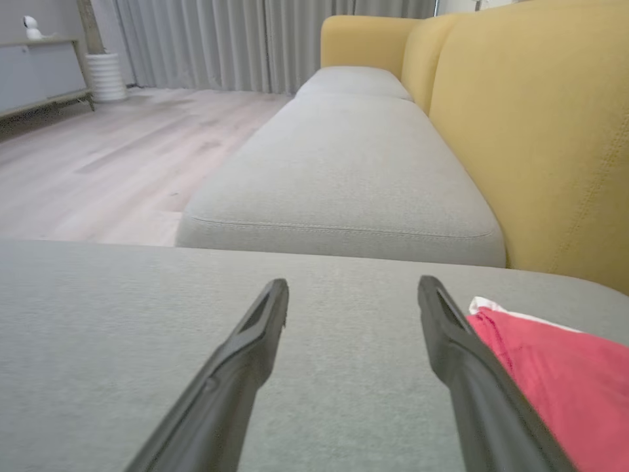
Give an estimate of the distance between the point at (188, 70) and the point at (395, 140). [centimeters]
344.3 centimeters.
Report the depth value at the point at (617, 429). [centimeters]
13.9 centimeters.
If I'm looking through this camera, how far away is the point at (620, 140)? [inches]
13.4 inches.
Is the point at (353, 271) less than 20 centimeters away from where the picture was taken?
No.
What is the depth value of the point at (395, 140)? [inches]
30.8 inches.
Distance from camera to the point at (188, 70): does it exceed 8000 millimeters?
No.
